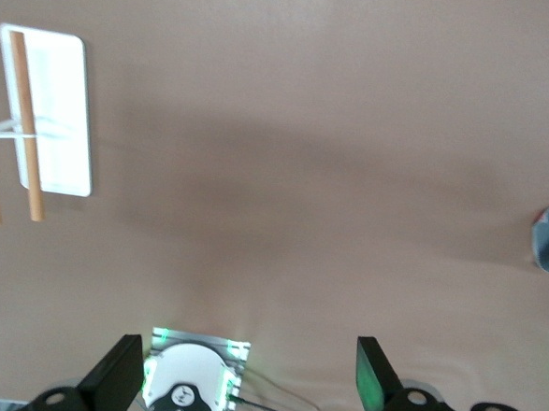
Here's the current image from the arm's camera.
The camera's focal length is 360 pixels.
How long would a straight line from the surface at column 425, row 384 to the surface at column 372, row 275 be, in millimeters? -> About 334mm
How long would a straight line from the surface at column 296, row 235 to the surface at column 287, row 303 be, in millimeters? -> About 148mm
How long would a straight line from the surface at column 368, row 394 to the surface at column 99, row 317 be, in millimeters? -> About 695mm
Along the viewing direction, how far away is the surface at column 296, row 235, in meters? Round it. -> About 0.63m
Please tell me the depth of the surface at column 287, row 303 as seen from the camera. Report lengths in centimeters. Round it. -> About 69cm
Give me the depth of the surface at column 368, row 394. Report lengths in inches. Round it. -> About 5in
